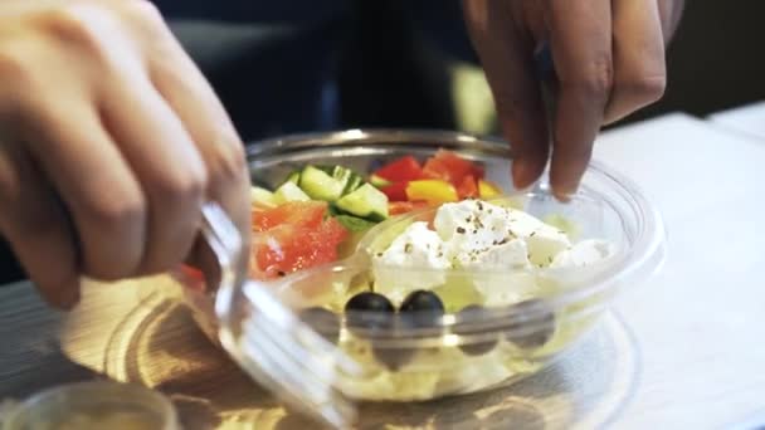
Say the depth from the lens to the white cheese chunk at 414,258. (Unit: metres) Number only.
0.595
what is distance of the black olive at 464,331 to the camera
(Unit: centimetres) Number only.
54.4
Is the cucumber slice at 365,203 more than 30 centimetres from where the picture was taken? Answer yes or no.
yes
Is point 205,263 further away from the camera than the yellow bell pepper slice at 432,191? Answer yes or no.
no
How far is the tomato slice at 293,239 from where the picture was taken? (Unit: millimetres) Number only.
630
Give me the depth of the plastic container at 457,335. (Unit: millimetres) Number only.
544
